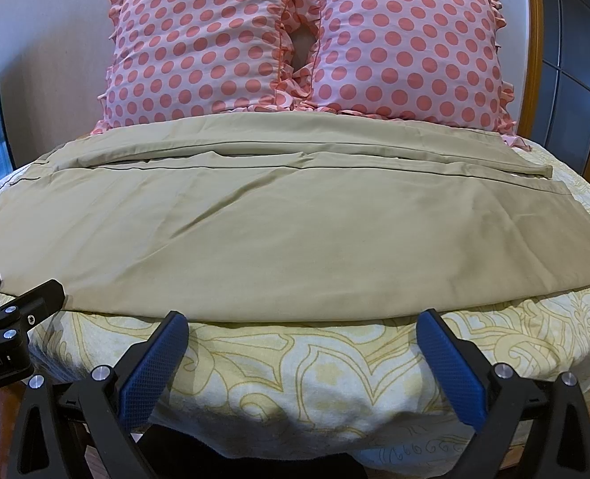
point (395, 430) camera distance: 8.0 cm
nearest pick (point (276, 137), point (91, 253)): point (91, 253)
range to point (411, 224): 16.3 cm
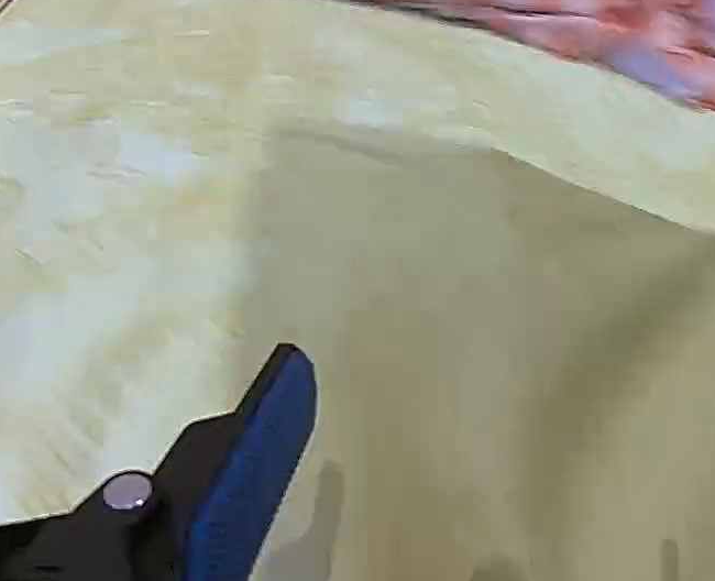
point (528, 238) camera distance: 25.4 cm
nearest pick (point (475, 331), point (457, 200)): point (475, 331)
range to point (521, 118): 31.3 cm
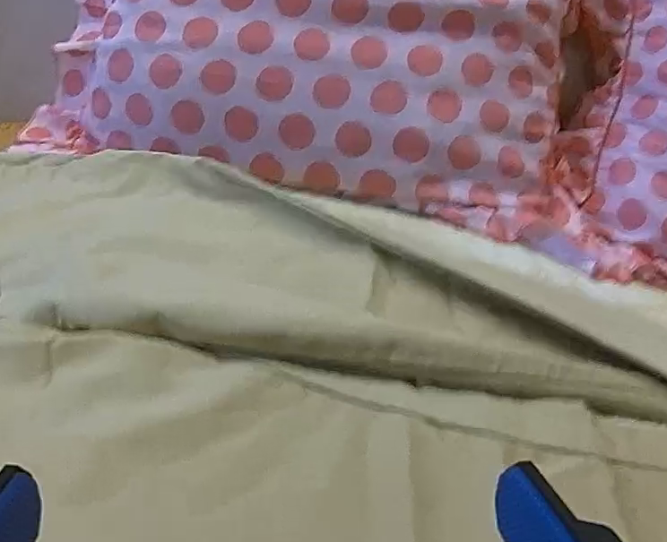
point (221, 15) camera distance: 39.4 cm
nearest pick (point (524, 538), point (589, 227)): point (524, 538)
range to point (30, 282): 24.4 cm
